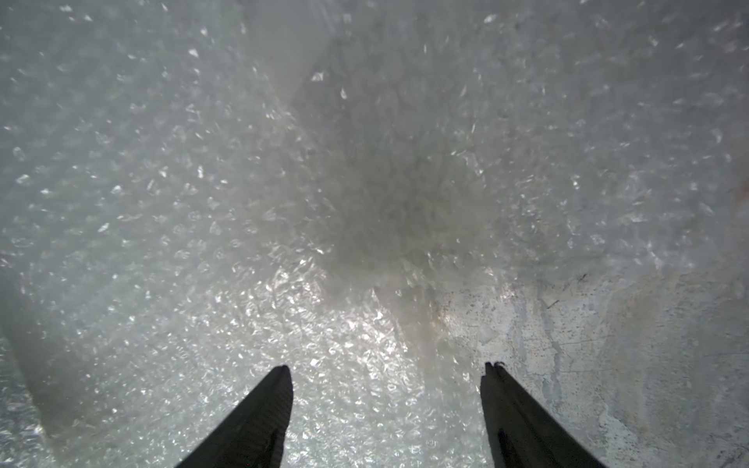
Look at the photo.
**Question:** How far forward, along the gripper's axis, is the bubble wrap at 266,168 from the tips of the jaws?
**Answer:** 0.05 meters.

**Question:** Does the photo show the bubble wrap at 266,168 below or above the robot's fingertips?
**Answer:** Above.

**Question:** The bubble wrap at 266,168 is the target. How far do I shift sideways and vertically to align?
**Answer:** Left 0.05 meters, then up 0.06 meters.

